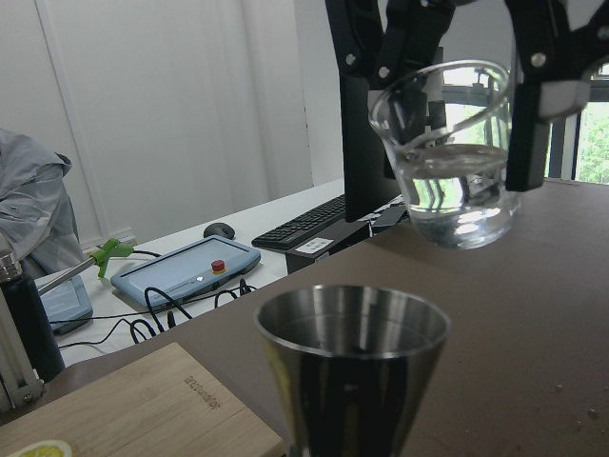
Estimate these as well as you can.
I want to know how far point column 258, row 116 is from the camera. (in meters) That's 2.583m.
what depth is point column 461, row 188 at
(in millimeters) About 171mm.
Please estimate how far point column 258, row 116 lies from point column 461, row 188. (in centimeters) About 252.0cm apart.
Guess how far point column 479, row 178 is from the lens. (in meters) That's 0.167m.
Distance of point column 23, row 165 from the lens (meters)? It's about 1.179m away.
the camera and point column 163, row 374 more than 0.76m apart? nope
